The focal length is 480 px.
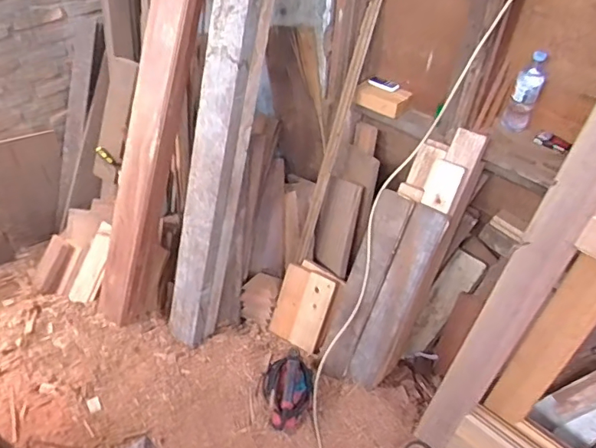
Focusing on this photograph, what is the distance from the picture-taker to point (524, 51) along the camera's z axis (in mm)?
1299

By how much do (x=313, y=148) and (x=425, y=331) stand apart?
31.80 inches

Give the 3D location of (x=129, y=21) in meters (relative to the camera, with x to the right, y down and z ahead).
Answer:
(-0.664, -0.800, 1.879)

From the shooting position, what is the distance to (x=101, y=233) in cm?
189.2

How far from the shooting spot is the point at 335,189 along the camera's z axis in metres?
1.75

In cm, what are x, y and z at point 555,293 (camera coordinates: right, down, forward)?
(60.2, 16.2, 111.1)

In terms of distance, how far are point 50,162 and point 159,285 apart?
807 mm

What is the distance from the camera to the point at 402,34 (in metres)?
1.60

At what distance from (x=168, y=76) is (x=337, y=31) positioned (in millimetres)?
578

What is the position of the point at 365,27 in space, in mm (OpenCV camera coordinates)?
(218, -639, 1547)

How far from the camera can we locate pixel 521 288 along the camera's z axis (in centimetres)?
105.8

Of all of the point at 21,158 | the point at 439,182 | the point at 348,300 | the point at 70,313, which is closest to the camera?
the point at 439,182

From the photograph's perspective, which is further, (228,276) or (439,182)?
(228,276)

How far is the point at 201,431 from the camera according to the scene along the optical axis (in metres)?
1.50

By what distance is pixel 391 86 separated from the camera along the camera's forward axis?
1.62 meters

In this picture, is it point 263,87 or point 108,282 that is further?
point 263,87

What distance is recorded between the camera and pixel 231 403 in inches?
61.70

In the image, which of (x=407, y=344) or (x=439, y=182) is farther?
(x=407, y=344)

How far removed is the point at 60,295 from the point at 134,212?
584 mm

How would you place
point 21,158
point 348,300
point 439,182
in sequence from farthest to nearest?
point 21,158
point 348,300
point 439,182

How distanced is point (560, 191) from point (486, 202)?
707 mm

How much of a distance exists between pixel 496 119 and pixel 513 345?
25.38 inches

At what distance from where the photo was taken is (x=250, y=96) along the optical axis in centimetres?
141.4
